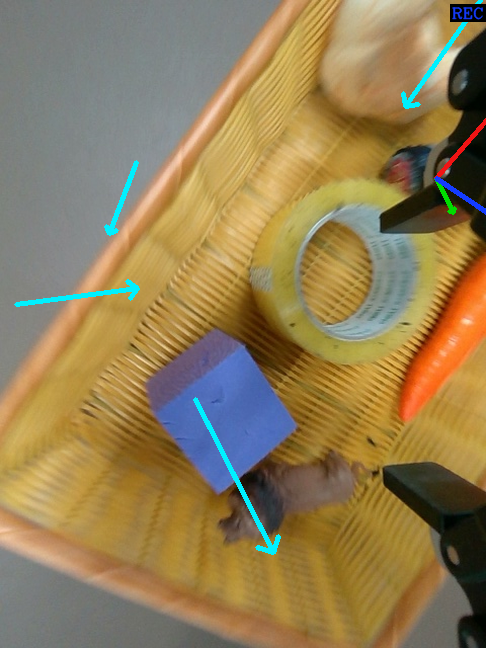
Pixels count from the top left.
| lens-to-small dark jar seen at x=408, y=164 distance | 24.7 centimeters |
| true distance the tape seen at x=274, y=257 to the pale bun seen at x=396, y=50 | 12.8 centimeters |
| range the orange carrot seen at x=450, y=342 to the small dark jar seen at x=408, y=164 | 13.0 centimeters |
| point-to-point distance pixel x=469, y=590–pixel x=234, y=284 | 19.6 centimeters |
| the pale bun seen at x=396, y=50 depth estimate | 20.8 centimeters |
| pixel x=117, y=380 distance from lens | 25.0 centimeters |
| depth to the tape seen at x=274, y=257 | 21.9 centimeters |
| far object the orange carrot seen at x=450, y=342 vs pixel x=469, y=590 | The orange carrot seen at x=450, y=342 |
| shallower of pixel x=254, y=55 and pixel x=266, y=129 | Pixel x=254, y=55 |
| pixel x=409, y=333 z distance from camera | 24.8 centimeters |
